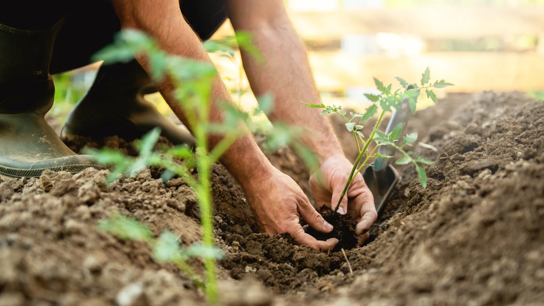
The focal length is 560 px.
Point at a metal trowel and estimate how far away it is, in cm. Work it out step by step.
Pixel: (382, 166)
Opposite edges: (378, 215), (408, 85)
Span in the image = sqrt((408 - 378)**2 + (215 - 85)**2) = 133 px
True span ~ 24.3 cm
Distance = focal length * true span / span in the image = 560 * 24.3 / 133 = 102.3 cm
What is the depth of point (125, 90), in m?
1.134
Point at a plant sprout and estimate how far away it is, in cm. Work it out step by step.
Pixel: (184, 156)
Opposite edges: (186, 58), (210, 302)
Span in the image = sqrt((210 - 186)**2 + (302 - 58)**2) = 245 px
True span ~ 26.1 cm
Distance = focal length * true span / span in the image = 560 * 26.1 / 245 = 59.7 cm
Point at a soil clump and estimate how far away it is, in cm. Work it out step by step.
Pixel: (338, 230)
Opposite edges: (319, 213), (357, 243)
Span in the image = sqrt((357 - 319)**2 + (243 - 213)**2) = 48 px
True span ~ 7.3 cm
Distance = focal length * true span / span in the image = 560 * 7.3 / 48 = 85.2 cm
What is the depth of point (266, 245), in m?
0.797
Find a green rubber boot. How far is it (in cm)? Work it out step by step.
Pixel: (121, 108)
Opposite edges: (77, 103), (188, 132)
Span in the image = sqrt((188 - 77)**2 + (132 - 103)**2) = 115 px
True span ~ 23.0 cm
Distance = focal length * true span / span in the image = 560 * 23.0 / 115 = 112.0 cm
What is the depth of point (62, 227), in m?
0.638
